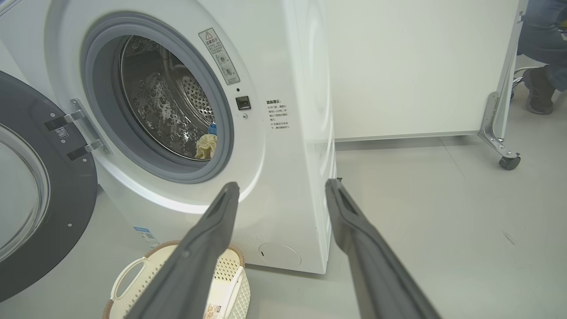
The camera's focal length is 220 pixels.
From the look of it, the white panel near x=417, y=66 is 78 centimeters from the camera.
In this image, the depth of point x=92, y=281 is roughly 68 centimeters.
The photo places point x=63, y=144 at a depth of 43 centimeters.
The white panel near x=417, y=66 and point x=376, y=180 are 45 centimeters apart.
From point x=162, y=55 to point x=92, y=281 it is 74 centimeters.
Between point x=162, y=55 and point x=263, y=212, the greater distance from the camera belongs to point x=162, y=55.
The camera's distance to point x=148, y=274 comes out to 54 centimeters.
